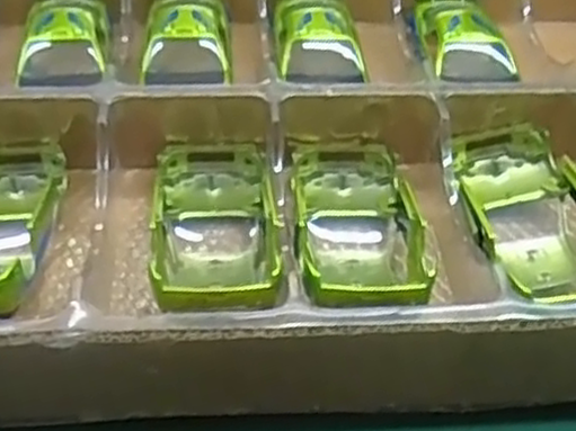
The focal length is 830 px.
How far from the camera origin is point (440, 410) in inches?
12.65

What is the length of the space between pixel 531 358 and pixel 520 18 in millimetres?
262

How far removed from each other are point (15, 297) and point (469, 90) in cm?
23.4

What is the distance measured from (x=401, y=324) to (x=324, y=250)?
3.46 inches

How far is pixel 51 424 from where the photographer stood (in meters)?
0.314

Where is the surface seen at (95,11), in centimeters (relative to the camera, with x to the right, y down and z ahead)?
(-11.3, -11.9, 48.9)

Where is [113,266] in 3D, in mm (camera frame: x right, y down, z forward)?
(-78, 23, 371)

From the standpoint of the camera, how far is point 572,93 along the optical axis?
1.342 ft

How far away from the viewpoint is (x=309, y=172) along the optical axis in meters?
0.417

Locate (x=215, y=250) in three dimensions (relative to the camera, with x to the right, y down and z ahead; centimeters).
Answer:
(-3.3, 1.6, 38.3)

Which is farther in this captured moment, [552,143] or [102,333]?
[552,143]

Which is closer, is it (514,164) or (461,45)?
(514,164)

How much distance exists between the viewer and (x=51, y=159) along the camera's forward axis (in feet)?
1.346

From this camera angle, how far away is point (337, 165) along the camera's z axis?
42.5 centimetres

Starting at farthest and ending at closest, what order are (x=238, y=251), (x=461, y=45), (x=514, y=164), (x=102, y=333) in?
(x=461, y=45)
(x=514, y=164)
(x=238, y=251)
(x=102, y=333)

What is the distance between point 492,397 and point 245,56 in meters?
0.270

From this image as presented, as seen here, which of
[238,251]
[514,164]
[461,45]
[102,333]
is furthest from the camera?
[461,45]

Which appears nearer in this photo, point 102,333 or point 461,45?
point 102,333

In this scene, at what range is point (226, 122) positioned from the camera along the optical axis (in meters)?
0.409

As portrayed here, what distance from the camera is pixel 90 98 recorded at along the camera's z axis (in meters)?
0.394

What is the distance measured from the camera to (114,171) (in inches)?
16.09

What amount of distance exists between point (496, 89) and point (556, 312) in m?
0.142

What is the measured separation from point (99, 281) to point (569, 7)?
0.362 m
